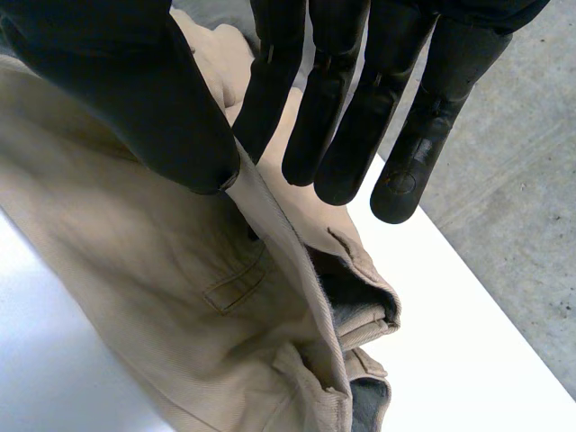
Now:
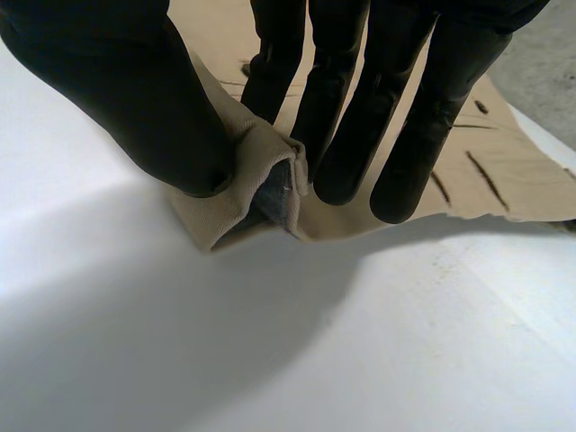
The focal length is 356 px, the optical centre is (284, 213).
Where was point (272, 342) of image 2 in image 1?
out of view
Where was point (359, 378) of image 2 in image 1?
out of view
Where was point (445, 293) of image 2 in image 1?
out of view
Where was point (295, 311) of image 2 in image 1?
out of view
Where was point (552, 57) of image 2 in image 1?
[550, 280]
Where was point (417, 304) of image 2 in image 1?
out of view
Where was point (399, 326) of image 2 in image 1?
out of view
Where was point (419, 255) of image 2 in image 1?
out of view
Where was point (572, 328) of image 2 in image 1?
out of view
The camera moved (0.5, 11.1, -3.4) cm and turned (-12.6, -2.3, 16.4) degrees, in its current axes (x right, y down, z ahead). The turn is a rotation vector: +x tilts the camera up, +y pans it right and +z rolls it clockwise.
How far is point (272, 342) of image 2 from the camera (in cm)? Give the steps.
In image 1: out of view, so can't triangulate
Estimated depth ≈ 11.6 cm
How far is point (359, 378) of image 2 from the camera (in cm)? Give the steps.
In image 1: out of view, so can't triangulate
Estimated depth ≈ 11.8 cm
